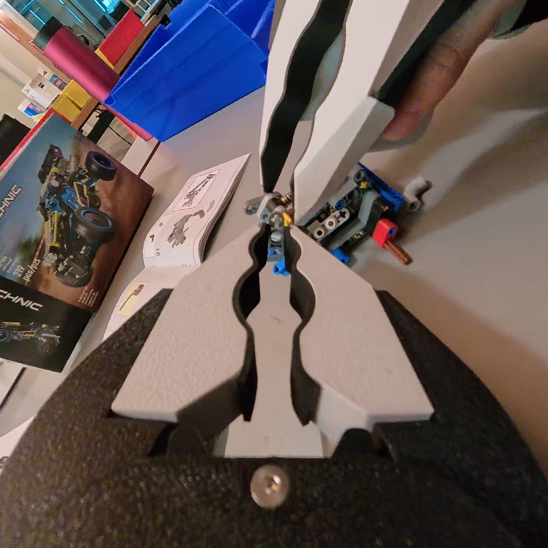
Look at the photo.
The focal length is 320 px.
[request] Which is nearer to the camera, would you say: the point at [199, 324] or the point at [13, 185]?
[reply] The point at [199, 324].
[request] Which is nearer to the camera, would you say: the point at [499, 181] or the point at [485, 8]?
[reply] The point at [485, 8].
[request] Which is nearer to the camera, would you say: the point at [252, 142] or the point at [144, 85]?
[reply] The point at [252, 142].
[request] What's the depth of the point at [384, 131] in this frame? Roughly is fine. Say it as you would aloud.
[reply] Thirteen centimetres.
